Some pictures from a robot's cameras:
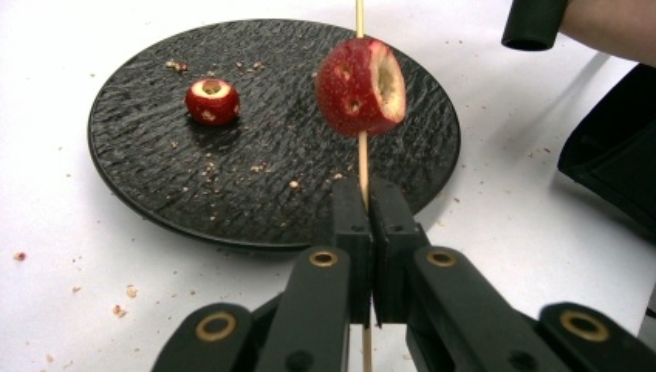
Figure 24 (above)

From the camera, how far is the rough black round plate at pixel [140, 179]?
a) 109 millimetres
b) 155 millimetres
b
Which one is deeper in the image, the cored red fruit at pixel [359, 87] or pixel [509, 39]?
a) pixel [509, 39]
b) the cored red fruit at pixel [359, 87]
a
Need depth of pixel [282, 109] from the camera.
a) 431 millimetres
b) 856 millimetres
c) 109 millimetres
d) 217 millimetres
d
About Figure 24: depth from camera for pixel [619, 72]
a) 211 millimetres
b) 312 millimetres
b
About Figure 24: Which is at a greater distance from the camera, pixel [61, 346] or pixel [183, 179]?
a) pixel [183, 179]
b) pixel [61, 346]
a
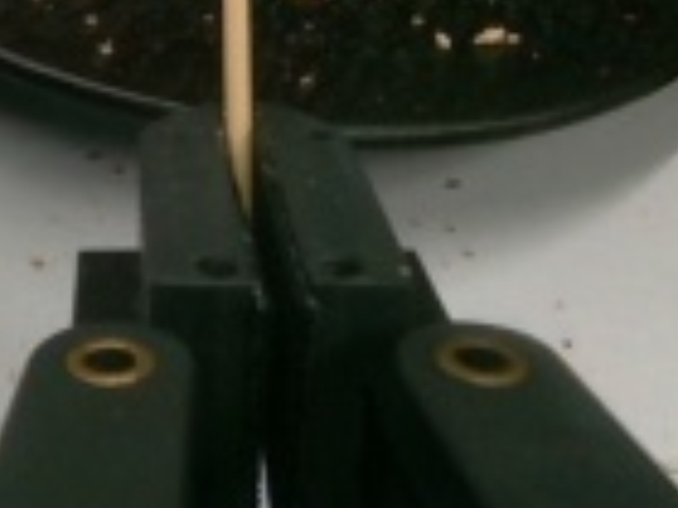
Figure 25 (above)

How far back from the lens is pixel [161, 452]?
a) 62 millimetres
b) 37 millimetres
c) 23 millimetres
a
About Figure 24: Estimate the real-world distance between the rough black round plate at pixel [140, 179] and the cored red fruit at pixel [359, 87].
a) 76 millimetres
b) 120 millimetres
b
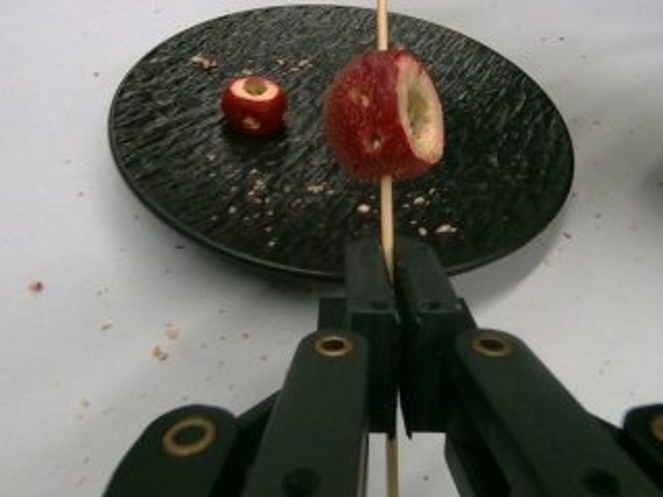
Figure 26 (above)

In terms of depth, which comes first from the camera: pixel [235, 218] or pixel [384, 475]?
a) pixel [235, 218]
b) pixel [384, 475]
b
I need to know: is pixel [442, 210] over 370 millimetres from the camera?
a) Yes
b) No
b
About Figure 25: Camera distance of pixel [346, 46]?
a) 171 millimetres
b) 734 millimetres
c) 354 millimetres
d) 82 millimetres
a
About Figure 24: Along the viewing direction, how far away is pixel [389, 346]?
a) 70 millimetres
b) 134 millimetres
b
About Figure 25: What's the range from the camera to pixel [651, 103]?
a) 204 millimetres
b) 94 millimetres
a
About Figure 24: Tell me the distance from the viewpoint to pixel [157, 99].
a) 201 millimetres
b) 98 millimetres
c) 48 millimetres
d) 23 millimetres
a
